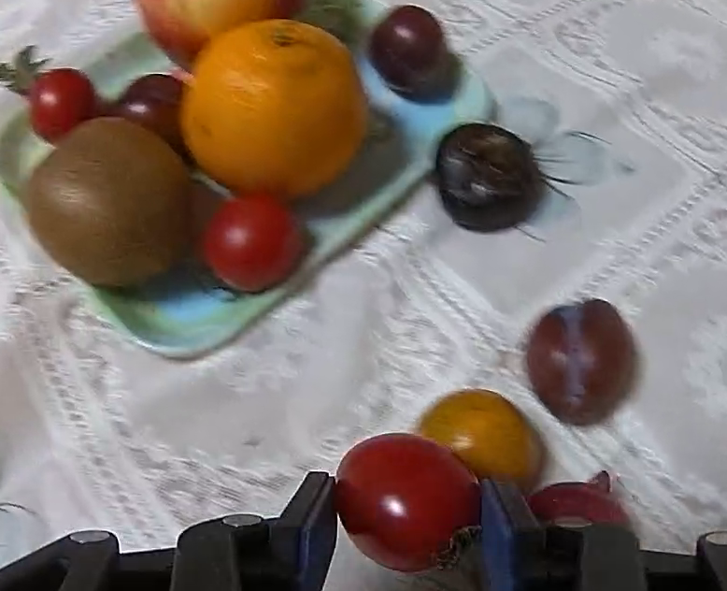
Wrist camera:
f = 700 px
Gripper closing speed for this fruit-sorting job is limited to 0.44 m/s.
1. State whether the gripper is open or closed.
Closed around a red tomato
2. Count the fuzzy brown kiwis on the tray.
There is one brown kiwi on the tray.
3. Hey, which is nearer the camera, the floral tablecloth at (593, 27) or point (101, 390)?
point (101, 390)
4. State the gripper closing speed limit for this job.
0.44 m/s
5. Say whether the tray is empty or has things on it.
It has fruit on it
